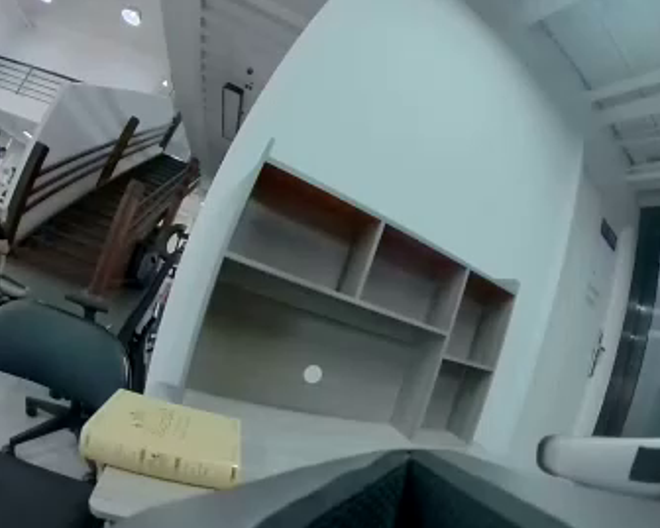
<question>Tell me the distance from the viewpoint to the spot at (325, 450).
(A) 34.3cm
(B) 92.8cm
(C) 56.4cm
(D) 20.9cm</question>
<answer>(C) 56.4cm</answer>
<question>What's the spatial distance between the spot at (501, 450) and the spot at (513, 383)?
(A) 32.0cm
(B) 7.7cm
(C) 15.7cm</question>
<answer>(A) 32.0cm</answer>
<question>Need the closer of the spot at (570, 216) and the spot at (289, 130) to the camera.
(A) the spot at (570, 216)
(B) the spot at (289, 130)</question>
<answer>(B) the spot at (289, 130)</answer>
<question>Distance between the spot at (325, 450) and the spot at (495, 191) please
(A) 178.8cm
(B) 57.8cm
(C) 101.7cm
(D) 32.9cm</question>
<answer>(C) 101.7cm</answer>
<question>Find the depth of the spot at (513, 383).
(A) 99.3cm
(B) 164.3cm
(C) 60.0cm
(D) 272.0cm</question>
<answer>(A) 99.3cm</answer>
